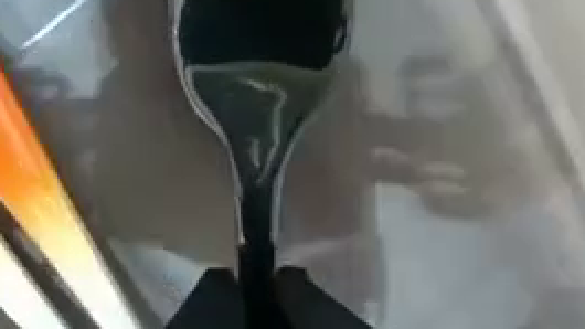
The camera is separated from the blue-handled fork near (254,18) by 10cm.
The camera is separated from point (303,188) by 13cm.
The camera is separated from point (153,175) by 12cm.
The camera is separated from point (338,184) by 13cm.
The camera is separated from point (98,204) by 12cm.
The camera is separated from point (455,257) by 14cm.
